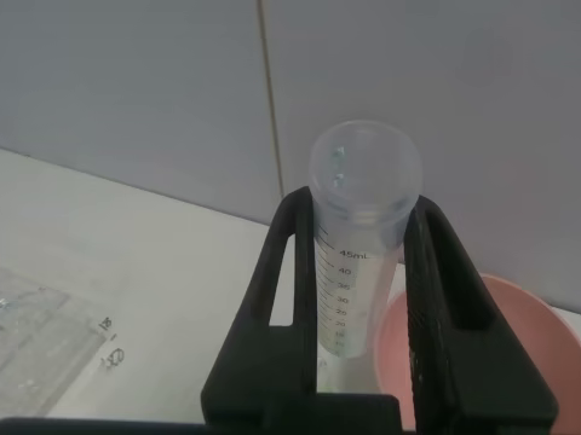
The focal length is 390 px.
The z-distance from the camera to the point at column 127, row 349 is 36.7 cm.
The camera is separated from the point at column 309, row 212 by 11.7 cm.
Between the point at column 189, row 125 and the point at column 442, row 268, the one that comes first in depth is the point at column 442, row 268.
